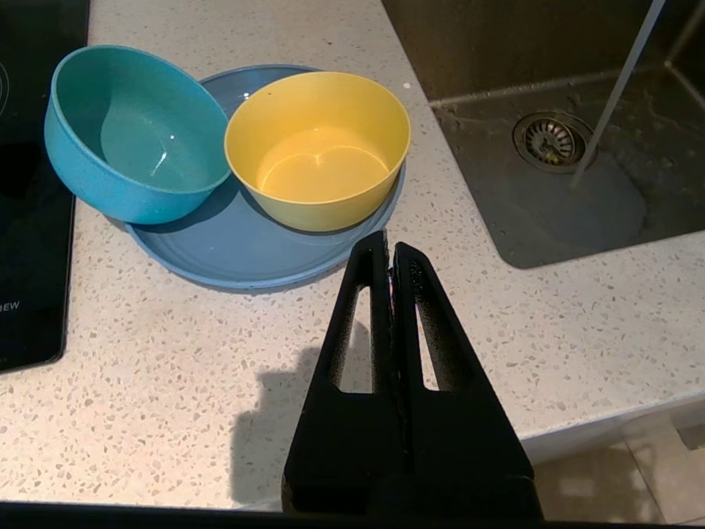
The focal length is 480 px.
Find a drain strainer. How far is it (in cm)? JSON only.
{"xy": [551, 134], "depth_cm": 61.2}
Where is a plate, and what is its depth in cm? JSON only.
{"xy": [225, 247], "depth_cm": 31.6}
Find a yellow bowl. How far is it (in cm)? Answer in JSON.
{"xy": [316, 140], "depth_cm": 35.1}
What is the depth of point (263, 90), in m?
0.33
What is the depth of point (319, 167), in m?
0.34
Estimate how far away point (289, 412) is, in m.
0.27
